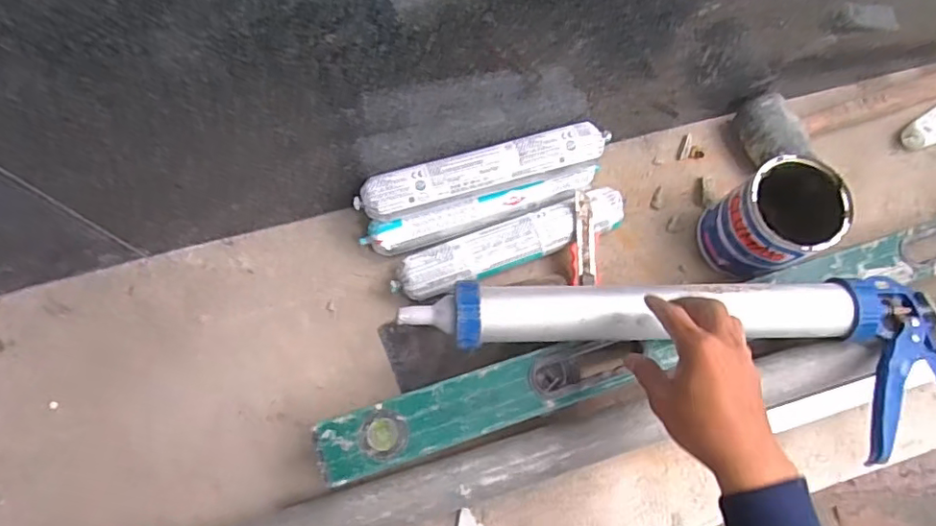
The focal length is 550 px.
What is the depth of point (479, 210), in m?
0.61
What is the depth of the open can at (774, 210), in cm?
60.4
